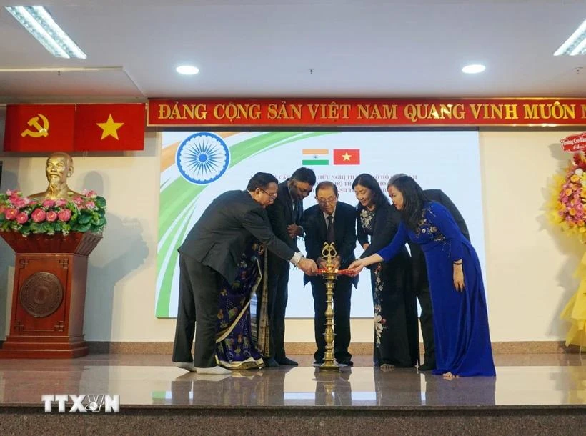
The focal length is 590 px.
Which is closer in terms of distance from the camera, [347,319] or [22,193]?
[347,319]

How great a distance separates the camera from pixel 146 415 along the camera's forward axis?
2230 mm

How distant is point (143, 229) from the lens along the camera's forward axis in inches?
235

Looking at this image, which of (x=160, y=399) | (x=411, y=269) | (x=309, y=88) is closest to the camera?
(x=160, y=399)

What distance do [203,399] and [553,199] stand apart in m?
4.59

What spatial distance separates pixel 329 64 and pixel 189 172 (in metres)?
1.82

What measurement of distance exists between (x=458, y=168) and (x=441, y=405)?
159 inches

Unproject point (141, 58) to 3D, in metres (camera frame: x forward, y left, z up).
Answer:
(5.08, 1.32, 1.38)

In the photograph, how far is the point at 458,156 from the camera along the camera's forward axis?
593 cm

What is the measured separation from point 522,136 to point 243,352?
154 inches

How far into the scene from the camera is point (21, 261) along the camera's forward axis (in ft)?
17.1

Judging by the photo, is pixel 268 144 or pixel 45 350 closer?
pixel 45 350

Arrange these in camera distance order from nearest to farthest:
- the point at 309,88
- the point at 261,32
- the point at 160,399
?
the point at 160,399 < the point at 261,32 < the point at 309,88

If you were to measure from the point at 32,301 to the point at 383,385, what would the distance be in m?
3.53

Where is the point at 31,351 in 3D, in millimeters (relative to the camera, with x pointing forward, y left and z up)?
(4992, 2226, -1136)

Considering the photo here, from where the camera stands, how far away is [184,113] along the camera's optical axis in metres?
5.96

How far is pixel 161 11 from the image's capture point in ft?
13.9

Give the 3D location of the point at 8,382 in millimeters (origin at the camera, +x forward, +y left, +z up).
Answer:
(3027, 1468, -848)

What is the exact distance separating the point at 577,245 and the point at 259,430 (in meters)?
4.74

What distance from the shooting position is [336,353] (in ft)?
13.7

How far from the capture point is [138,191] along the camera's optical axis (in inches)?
237

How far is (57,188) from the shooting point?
17.8ft

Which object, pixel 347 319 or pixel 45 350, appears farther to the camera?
pixel 45 350
